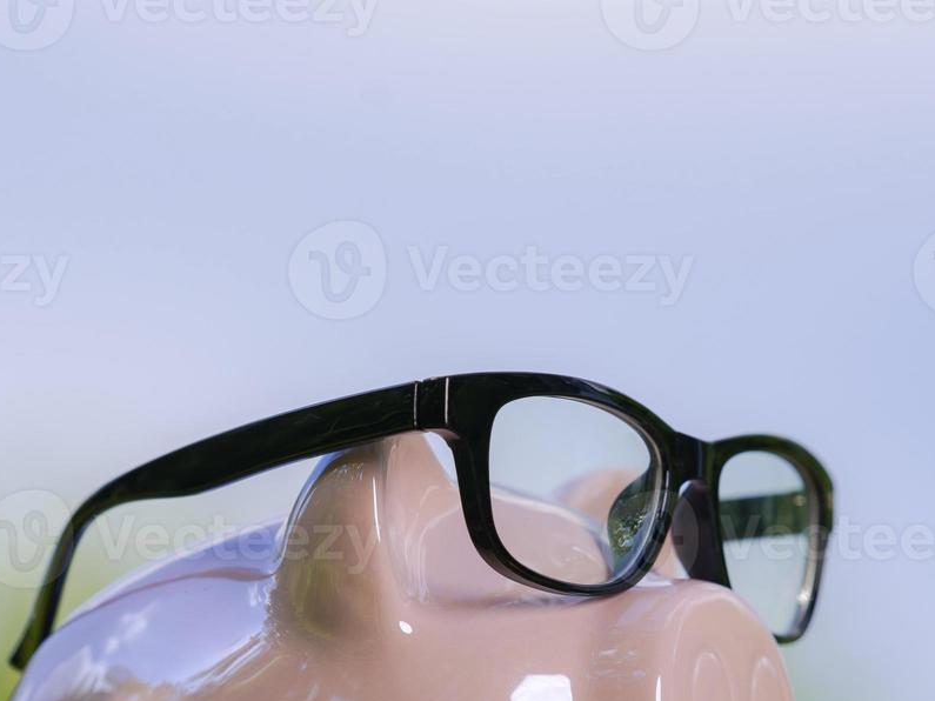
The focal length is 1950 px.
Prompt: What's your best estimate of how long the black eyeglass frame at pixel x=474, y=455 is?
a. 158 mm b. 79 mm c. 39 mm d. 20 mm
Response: a. 158 mm

